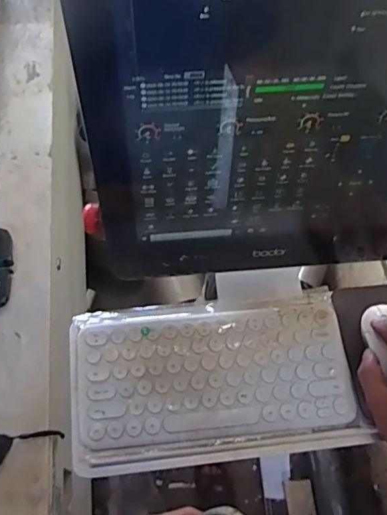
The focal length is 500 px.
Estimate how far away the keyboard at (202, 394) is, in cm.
53.0
